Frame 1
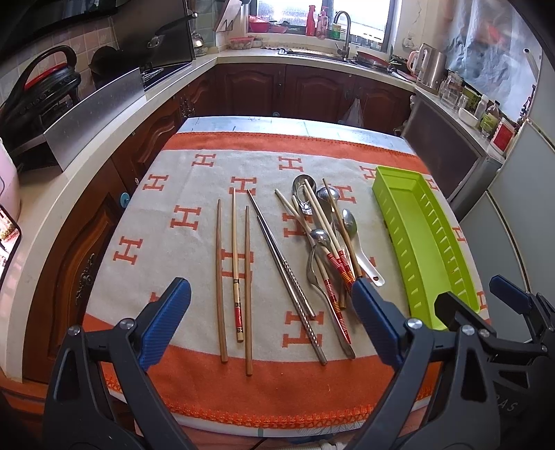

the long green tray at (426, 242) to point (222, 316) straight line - 34.9 cm
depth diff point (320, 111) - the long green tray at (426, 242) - 73.1 cm
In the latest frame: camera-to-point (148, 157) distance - 50.4 cm
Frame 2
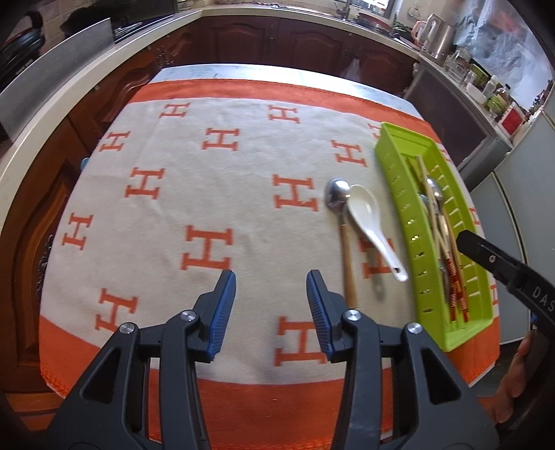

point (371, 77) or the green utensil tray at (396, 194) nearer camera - The green utensil tray at (396, 194)
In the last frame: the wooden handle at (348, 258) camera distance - 19.8 cm
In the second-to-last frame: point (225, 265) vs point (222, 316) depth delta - 4.5 cm
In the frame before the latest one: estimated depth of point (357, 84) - 88.5 cm
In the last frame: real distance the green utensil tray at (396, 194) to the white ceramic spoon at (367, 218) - 6.4 cm
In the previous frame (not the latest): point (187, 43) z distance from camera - 66.8 cm
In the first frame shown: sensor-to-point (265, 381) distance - 18.2 cm
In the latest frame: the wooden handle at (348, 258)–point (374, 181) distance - 12.3 cm
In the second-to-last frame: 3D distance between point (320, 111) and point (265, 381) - 117.1 cm
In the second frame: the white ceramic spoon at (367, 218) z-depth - 22.0 cm
